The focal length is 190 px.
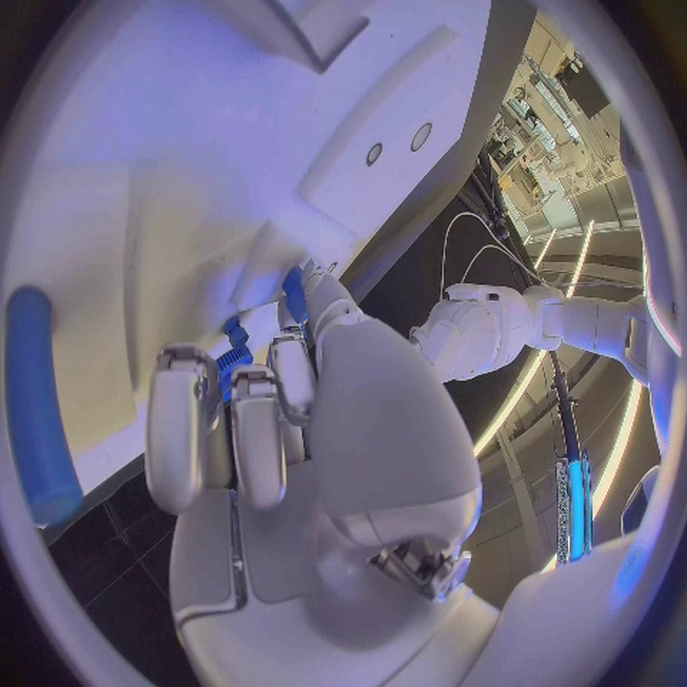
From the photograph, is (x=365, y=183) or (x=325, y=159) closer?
(x=325, y=159)

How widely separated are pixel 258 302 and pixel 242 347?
29mm

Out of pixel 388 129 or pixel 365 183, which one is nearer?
pixel 388 129

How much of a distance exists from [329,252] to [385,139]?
0.279 ft

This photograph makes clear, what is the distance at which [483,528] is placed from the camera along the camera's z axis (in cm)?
162.7

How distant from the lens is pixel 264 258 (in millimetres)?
97

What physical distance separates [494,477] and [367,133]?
125.83 inches

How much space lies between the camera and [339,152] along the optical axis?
0.074 metres

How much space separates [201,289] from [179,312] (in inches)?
0.59

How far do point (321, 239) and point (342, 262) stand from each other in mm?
69

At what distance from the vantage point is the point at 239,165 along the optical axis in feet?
0.174

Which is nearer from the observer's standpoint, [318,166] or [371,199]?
[318,166]

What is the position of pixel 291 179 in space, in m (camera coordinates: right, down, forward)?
(-0.021, -0.061, 0.077)

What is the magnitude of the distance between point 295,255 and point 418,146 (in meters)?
0.116

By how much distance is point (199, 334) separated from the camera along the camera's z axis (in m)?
0.105

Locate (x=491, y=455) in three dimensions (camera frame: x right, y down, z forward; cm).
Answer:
(217.3, 127.5, 203.1)

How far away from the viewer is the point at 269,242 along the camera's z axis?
0.093 metres

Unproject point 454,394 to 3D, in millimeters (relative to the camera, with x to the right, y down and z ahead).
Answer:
(664, 233, 965)

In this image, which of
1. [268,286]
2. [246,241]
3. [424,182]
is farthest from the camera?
[424,182]

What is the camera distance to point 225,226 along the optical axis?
0.069 meters

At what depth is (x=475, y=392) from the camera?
94.9 centimetres

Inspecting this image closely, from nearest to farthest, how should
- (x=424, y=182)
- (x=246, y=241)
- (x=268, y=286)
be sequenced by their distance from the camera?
(x=246, y=241) → (x=268, y=286) → (x=424, y=182)

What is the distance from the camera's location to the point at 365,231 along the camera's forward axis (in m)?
0.172
